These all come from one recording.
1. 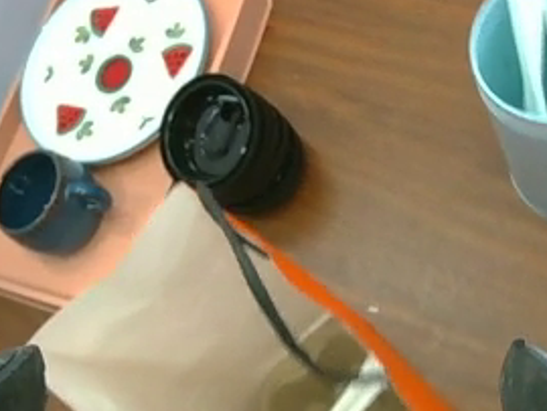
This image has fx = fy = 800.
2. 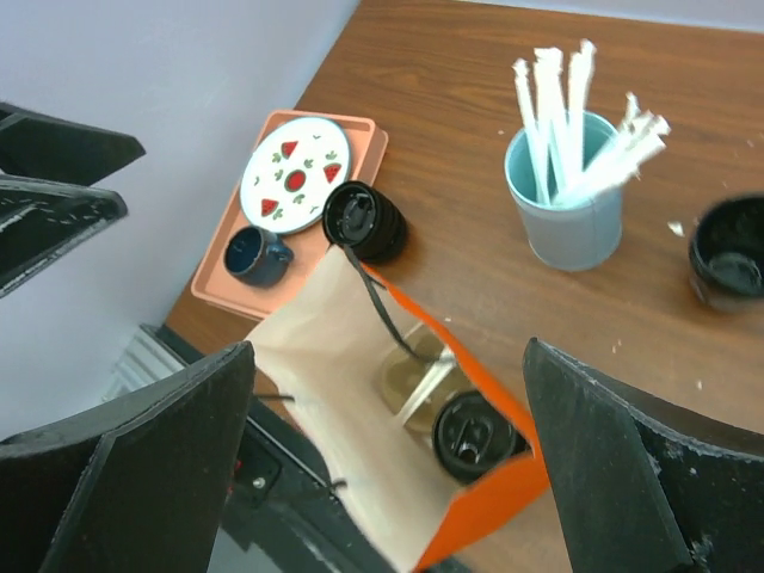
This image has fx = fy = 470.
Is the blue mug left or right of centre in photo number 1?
left
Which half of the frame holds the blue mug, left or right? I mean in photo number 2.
left
